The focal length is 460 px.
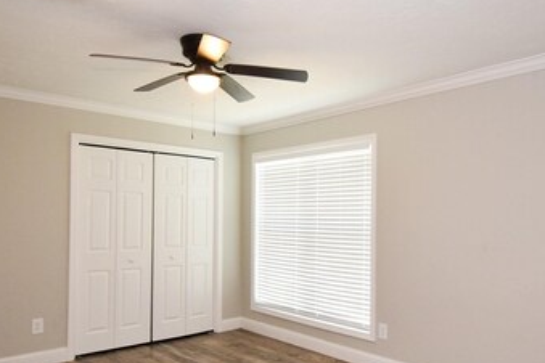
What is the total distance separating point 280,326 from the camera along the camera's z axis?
522cm

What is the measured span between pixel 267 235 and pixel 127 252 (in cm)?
159

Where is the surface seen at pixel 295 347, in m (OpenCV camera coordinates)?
(0.26, 1.82, 4.88)

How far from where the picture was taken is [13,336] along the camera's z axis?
4244 mm

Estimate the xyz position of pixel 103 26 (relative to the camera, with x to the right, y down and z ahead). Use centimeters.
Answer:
(-99, -91, 288)

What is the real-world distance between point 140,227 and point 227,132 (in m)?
1.61

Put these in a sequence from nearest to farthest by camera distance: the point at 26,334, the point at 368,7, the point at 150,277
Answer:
the point at 368,7, the point at 26,334, the point at 150,277

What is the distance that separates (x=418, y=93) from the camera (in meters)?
3.93

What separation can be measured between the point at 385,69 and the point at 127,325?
3636 millimetres

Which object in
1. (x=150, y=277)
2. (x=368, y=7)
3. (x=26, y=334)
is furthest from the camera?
(x=150, y=277)

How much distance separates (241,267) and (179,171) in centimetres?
146

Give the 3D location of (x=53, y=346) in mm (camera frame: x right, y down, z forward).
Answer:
(-2075, 1587, 4439)

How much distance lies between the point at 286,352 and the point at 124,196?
7.75 feet

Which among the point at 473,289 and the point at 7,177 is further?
the point at 7,177

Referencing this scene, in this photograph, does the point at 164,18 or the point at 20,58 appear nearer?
the point at 164,18

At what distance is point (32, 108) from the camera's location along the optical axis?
4484 millimetres

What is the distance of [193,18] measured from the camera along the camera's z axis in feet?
8.92

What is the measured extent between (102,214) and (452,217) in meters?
3.40

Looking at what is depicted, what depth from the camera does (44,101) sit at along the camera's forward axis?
4.53 meters

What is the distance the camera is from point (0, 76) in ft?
13.1

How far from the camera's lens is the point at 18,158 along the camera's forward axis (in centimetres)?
439

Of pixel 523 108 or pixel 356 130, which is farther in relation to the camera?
pixel 356 130

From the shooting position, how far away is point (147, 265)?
507 cm
